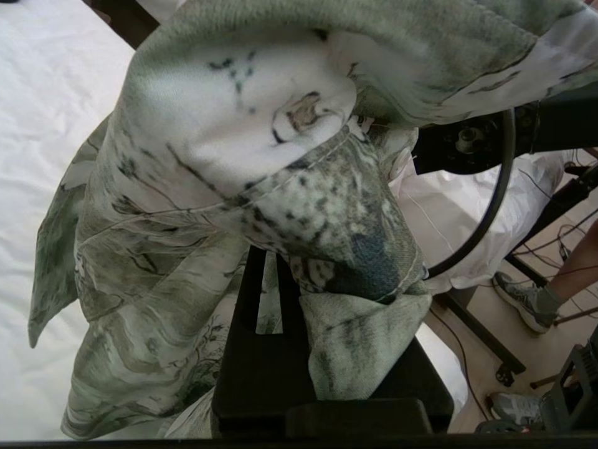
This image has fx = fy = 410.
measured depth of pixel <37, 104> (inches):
25.6
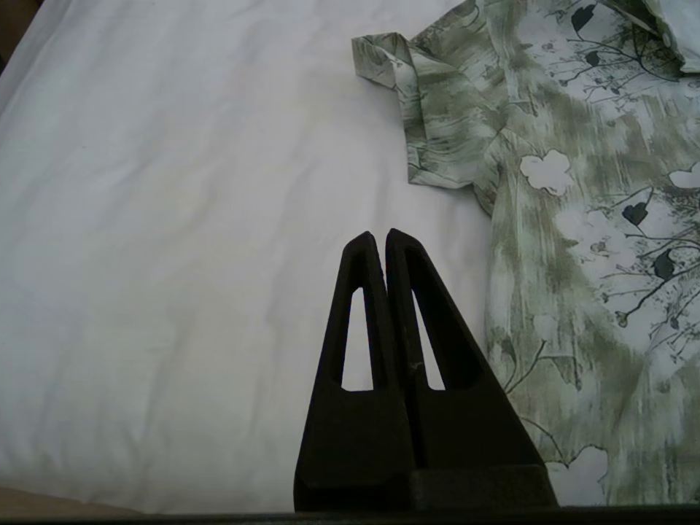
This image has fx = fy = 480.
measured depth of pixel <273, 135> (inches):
15.0
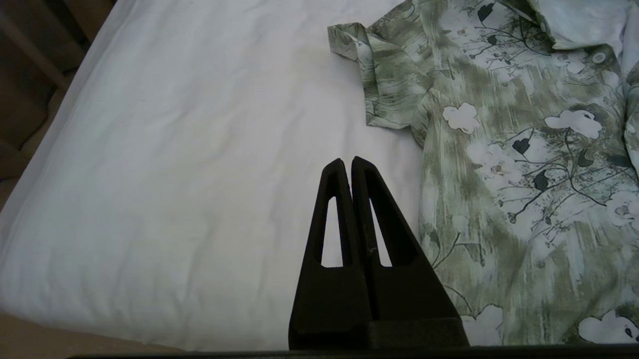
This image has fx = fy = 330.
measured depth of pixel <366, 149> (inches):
13.5
